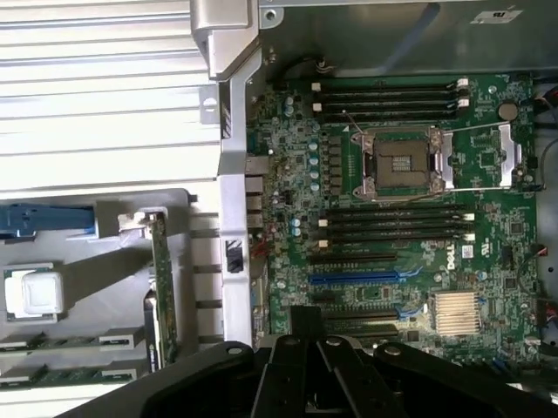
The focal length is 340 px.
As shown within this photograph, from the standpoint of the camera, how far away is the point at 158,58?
377mm

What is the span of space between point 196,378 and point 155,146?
1.100 ft

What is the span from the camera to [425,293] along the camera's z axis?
1.180 ft

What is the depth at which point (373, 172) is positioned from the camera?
353mm

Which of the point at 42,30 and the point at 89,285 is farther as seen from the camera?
the point at 42,30

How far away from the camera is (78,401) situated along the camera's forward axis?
0.385 metres

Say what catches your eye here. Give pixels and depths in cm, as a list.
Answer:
- long thin green ram stick (70, 376): 36.3 cm

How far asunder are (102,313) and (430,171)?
0.382 metres

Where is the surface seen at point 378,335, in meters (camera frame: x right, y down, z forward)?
(0.104, 0.128, 0.354)

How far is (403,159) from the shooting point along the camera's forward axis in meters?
0.354

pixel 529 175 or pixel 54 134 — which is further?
pixel 54 134

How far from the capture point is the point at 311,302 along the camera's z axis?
360 millimetres

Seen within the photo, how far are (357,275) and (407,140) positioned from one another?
5.85 inches

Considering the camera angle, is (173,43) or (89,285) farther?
(173,43)

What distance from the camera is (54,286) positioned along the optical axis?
23.3cm

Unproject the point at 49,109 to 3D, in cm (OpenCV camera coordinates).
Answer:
(-25.6, -11.6, 37.9)

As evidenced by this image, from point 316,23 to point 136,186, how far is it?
0.835 ft

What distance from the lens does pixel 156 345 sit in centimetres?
30.0
